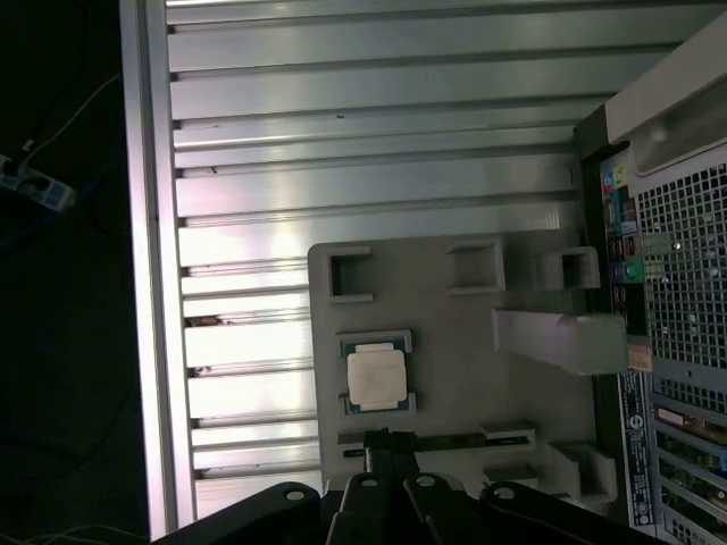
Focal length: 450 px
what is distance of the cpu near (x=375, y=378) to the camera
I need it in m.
0.331 meters.
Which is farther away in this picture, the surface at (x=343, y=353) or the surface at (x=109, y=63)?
The surface at (x=109, y=63).
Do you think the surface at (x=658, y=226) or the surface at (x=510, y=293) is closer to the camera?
The surface at (x=658, y=226).
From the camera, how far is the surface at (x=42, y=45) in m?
1.157 meters.
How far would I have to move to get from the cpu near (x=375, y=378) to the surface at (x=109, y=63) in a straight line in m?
1.238 meters.
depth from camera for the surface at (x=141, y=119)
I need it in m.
0.353 meters.
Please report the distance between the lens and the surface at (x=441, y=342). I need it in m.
0.348 meters.
